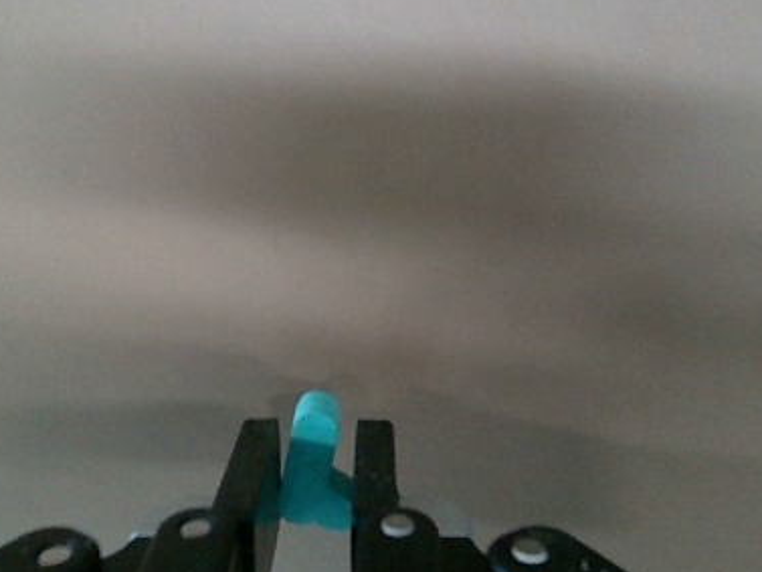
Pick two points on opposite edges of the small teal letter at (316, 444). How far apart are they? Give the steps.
Physical span ≈ 2.5 cm
Endpoints: (316, 391), (316, 526)
Span in the image = 526 − 391 = 135 px
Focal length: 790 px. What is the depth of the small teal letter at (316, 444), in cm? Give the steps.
Distance from the camera = focal length × physical span / span in the image = 790 × 2.5 / 135 = 14.6 cm
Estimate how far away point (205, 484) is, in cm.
17.8
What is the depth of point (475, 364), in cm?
16.9
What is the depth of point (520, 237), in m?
0.161
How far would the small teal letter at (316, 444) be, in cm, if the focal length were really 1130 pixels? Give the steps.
Distance from the camera = focal length × physical span / span in the image = 1130 × 2.5 / 135 = 20.9 cm
